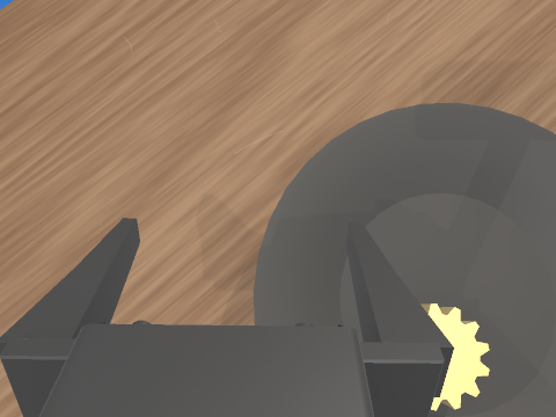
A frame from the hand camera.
- Estimate the real-world distance between the spot at 148,65 and the plate located at 480,253. Use cm. Answer in a sentence.
- The spot at 148,65 and the plate located at 480,253 are 17.2 centimeters apart.
- distance from camera to the spot at 370,196, in cm? Answer in a sentence.
- The distance between the camera and the spot at 370,196 comes out to 21.0 centimeters.
- How far does the camera sit from the spot at 146,311, in cm? Answer in a sentence.
- The z-distance from the camera to the spot at 146,311 is 20.5 centimeters.
- Need depth of the plate located at 480,253 from the camera. Use cm. Answer in a sentence.
- The distance between the camera and the plate located at 480,253 comes out to 21.0 centimeters.
